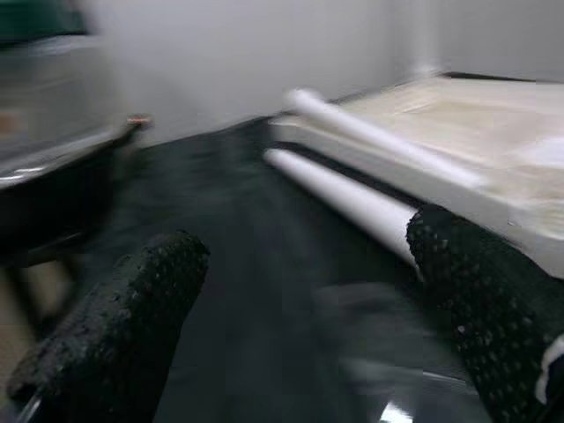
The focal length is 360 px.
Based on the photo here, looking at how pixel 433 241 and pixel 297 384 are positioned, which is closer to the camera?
pixel 433 241

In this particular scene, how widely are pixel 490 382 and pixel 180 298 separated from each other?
2.62 inches

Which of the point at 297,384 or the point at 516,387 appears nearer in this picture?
the point at 516,387

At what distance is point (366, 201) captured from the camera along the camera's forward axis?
0.295m

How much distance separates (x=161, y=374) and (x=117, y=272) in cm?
2.2

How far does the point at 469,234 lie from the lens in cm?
8.0

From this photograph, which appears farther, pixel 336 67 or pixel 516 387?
pixel 336 67

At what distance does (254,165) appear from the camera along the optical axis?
1.605 ft

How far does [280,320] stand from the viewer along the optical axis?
9.47 inches

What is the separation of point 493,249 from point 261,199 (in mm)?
332

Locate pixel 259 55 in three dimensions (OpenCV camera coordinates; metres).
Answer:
(-0.056, -0.336, 0.771)

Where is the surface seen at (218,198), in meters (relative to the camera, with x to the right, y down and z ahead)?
(-0.077, -0.014, 0.418)

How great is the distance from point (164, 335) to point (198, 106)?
0.754 meters

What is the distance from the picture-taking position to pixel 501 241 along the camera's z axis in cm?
7.7

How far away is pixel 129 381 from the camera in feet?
0.202

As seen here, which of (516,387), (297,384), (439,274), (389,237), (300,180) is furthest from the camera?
(300,180)

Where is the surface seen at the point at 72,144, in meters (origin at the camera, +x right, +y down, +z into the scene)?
(-0.291, -0.092, 0.487)

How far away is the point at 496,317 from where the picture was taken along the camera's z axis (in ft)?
0.216

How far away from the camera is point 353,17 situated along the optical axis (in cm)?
78.2

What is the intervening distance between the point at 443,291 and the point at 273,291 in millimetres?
192

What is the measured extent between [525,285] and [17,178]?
0.525 m

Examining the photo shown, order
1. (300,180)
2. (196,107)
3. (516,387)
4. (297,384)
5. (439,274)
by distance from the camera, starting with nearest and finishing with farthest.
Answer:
(516,387), (439,274), (297,384), (300,180), (196,107)

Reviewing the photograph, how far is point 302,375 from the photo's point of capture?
0.663ft
